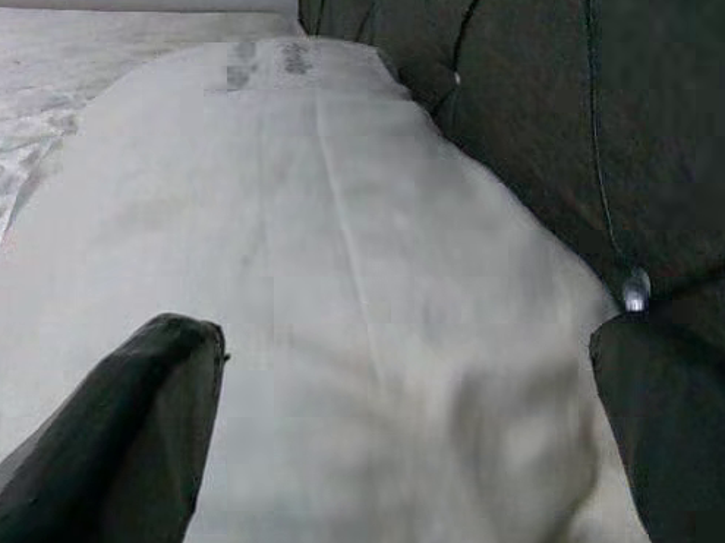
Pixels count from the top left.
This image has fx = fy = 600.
### The headboard button seen at (x=637, y=290) closer than 60cm to the lens? (yes/no)
Yes.

### dist the spot at (x=567, y=398) to the headboard button seen at (x=637, y=290)? In centimetres, please.
7.5

### Is it the case that the spot at (x=322, y=502) lies farther from the camera than the spot at (x=596, y=167)? (yes/no)
No.

### If you measured from the camera, would the spot at (x=63, y=414) or the spot at (x=334, y=157) be closer?
spot at (x=63, y=414)

### How much distance separates the camera from the spot at (x=343, y=242)? In centimetres, please.
24.3

### Guess how far the spot at (x=431, y=180) is from the lens. In centimetres, please.
29.3

### Tell me how far it is between the spot at (x=322, y=502) and the spot at (x=343, y=242). In centimetres, please.
10.4

